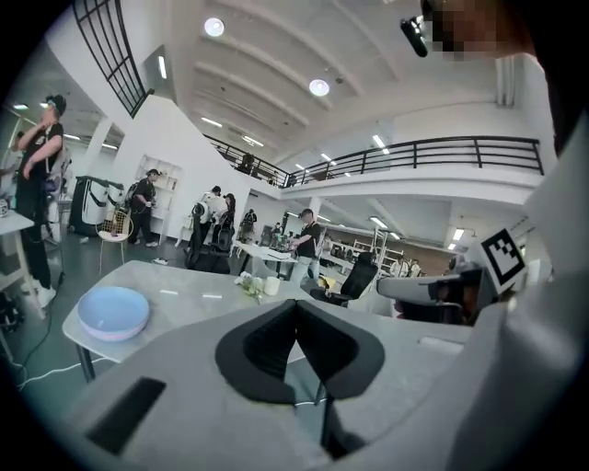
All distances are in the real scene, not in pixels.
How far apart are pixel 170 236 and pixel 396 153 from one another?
5851 mm

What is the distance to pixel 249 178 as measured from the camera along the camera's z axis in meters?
5.249

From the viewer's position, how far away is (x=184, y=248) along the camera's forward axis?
2769 millimetres

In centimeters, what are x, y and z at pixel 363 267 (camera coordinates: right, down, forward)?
(87.2, 45.6, 160.9)

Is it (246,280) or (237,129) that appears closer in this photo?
(246,280)

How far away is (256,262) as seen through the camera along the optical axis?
1318 mm

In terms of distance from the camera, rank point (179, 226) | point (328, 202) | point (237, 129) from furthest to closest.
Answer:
1. point (237, 129)
2. point (328, 202)
3. point (179, 226)

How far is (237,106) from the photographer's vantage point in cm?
477.3

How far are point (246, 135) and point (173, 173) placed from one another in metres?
5.812

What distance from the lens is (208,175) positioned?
322.7cm

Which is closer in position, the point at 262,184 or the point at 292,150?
the point at 262,184

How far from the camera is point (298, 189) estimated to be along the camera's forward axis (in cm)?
496.3

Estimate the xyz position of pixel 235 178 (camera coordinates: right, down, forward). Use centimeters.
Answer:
(-171.6, -151.3, 370.9)

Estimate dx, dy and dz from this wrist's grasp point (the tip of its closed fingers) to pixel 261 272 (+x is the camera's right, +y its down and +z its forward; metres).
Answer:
(-0.337, 0.369, 1.241)

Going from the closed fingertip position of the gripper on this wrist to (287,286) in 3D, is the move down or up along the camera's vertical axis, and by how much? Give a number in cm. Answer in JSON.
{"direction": "down", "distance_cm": 36.4}

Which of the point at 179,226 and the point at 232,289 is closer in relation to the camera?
the point at 232,289

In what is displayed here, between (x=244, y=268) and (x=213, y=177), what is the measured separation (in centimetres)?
284.4

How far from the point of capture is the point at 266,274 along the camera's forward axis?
1.428m

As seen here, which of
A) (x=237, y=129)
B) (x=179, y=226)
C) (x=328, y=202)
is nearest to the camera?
(x=179, y=226)

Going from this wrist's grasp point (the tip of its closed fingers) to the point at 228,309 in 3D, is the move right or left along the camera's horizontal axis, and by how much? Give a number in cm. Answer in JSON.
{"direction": "left", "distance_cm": 30.4}

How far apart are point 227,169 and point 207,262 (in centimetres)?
301.7

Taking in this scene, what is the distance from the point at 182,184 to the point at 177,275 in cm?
342.7

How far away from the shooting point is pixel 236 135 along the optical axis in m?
6.909

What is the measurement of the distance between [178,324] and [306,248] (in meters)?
1.914

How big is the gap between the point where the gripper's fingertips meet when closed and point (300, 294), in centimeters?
89.7

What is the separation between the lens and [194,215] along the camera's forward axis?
1.405 meters

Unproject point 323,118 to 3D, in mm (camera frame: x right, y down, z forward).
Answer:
(1220, -4753, 4830)
